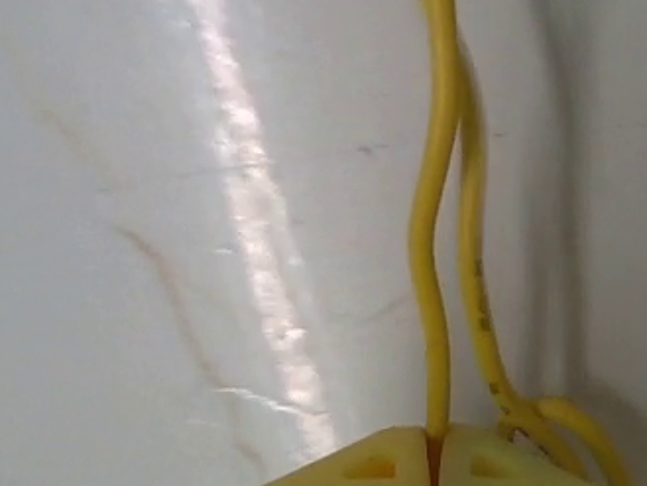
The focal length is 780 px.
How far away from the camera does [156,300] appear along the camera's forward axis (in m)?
0.115

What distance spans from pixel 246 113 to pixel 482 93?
0.032m

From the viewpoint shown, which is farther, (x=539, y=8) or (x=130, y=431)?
(x=130, y=431)

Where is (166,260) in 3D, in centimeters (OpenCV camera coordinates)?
(-2.2, 0.2, 11.3)

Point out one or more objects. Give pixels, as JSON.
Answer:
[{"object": "yellow cable", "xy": [439, 144]}]

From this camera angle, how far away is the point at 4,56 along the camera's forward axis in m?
0.112

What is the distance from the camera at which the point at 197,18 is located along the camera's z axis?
0.338ft

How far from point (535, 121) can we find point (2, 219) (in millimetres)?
78

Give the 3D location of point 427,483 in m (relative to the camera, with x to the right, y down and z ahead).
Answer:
(0.010, 0.024, 0.077)

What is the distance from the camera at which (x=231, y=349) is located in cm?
11.4

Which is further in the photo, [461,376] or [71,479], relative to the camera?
[71,479]

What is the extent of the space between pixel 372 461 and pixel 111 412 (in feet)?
0.174

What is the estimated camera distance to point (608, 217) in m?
0.094

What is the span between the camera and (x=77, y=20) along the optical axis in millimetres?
108

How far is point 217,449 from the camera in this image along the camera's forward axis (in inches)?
4.65

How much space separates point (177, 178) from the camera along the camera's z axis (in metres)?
0.109
